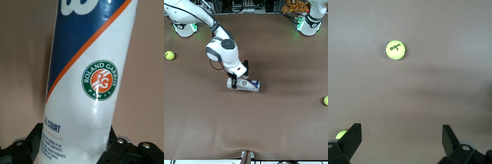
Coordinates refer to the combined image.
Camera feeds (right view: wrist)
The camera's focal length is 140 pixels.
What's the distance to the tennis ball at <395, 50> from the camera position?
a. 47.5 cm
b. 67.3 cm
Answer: a. 47.5 cm
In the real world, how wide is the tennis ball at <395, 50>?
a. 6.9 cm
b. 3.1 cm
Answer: a. 6.9 cm
